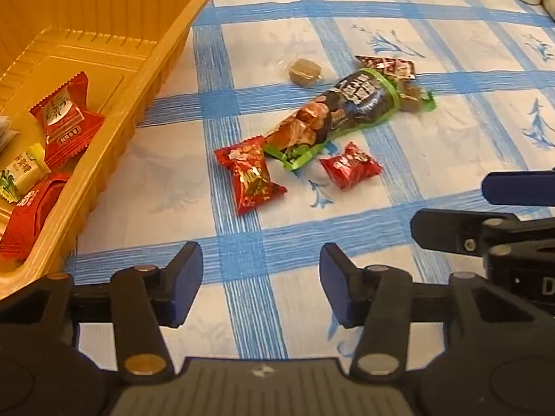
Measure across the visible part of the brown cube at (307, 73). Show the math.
Physical span ~ 2.6 cm
Edge pixels: (289, 67), (320, 78)
Span in the image = sqrt((320 - 289)**2 + (78 - 67)**2) = 33 px
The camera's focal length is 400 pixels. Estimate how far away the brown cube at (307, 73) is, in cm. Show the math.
Depth = focal length * physical span / span in the image = 400 * 2.6 / 33 = 31.5 cm
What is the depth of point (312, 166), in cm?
25.8
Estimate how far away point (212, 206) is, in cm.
23.7
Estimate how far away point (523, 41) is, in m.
0.380
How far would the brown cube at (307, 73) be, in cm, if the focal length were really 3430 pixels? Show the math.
Depth = focal length * physical span / span in the image = 3430 * 2.6 / 33 = 270.2 cm
